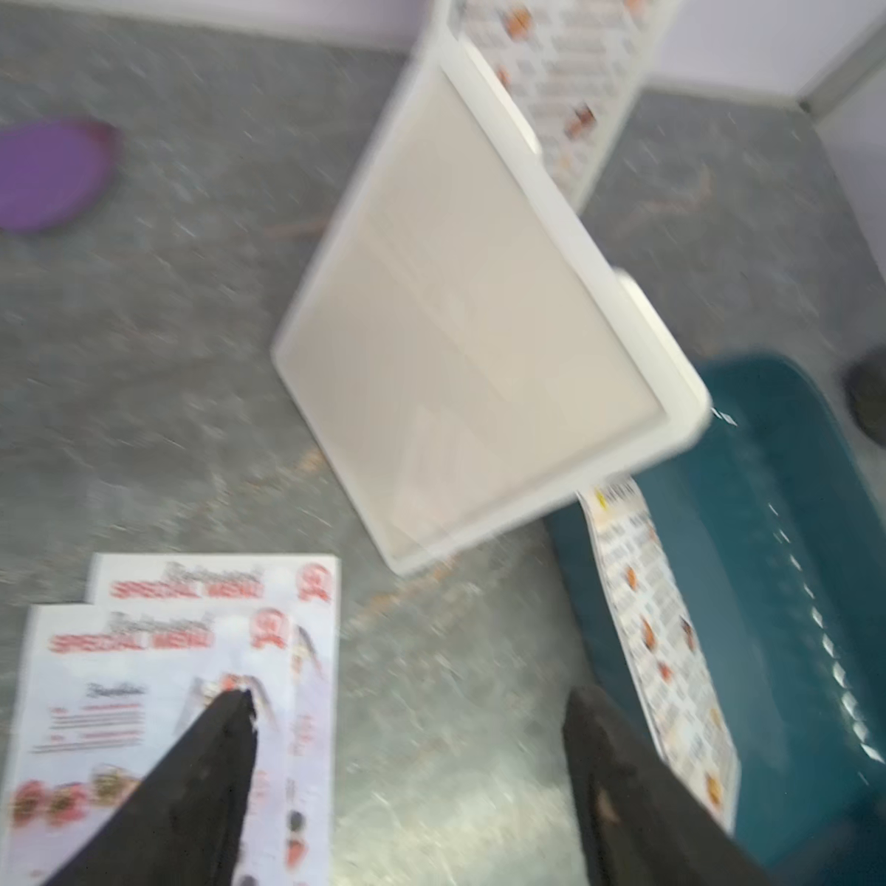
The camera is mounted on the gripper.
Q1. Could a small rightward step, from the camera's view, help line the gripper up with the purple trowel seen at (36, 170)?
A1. No

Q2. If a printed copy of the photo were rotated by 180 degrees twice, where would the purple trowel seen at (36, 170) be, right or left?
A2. Left

